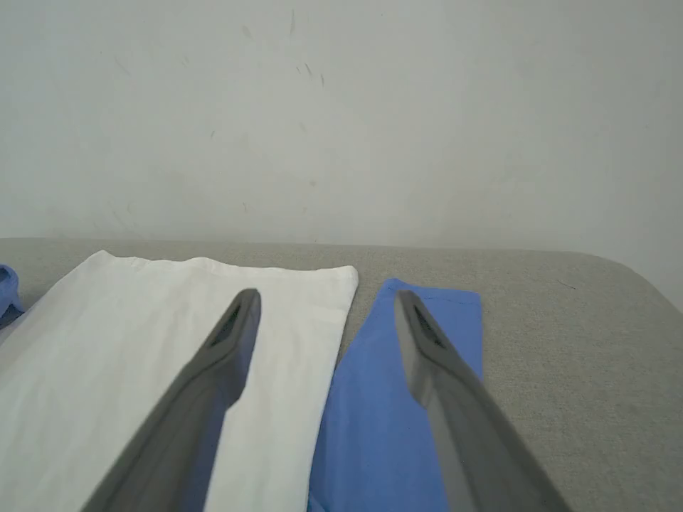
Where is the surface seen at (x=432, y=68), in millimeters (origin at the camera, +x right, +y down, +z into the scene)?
(118, -245, 459)

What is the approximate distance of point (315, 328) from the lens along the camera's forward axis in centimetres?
33.3

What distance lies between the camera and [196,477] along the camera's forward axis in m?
0.061

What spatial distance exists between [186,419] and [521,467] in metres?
0.060

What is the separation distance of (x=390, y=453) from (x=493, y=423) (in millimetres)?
198

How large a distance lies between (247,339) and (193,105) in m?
0.530

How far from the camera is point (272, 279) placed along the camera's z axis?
40.6 centimetres

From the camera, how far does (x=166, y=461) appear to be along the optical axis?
2.25 inches

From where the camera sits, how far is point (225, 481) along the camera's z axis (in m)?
0.221

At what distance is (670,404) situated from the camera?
27.5 centimetres

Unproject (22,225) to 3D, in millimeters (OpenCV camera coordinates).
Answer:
(-673, -65, 695)

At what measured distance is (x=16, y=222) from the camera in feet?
2.281

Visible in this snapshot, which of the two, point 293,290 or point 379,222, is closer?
point 293,290

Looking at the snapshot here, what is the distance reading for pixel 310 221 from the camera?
0.616 m

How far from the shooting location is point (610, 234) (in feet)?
1.876

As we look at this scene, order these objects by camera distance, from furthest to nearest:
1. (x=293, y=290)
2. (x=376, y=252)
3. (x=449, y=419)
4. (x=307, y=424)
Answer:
(x=376, y=252) → (x=293, y=290) → (x=307, y=424) → (x=449, y=419)

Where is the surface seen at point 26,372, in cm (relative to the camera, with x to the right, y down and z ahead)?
(-27.7, 10.3, 28.9)

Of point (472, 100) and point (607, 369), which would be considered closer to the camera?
point (607, 369)

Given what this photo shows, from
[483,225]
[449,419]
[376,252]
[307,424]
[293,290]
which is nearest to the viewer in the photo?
[449,419]

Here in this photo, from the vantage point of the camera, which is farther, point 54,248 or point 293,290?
point 54,248

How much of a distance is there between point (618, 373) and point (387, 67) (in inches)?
16.66

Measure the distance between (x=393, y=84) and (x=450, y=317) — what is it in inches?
12.65

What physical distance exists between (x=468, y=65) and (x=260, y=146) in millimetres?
313
